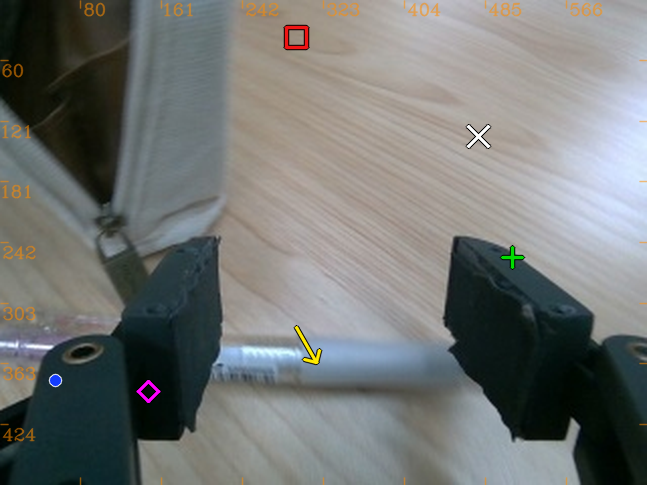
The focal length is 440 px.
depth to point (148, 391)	6.6 cm.
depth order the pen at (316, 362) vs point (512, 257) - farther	The pen at (316, 362).
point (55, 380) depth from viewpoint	5.6 cm.
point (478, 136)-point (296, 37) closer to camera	Point (478, 136).
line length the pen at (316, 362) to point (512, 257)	5.6 cm.
